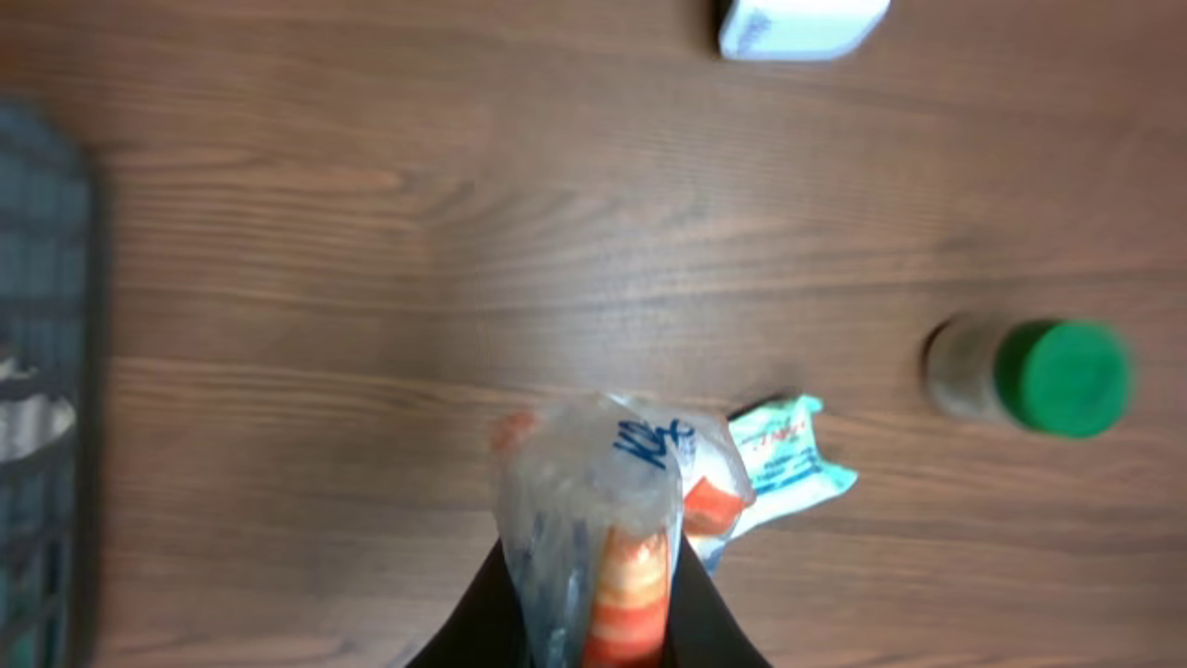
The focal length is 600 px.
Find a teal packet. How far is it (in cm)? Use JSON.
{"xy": [798, 481], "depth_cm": 36.8}
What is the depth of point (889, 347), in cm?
40.3
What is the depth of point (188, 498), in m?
0.348
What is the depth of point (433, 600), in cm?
36.9
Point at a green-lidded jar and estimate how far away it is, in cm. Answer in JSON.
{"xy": [1032, 373], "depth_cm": 32.2}
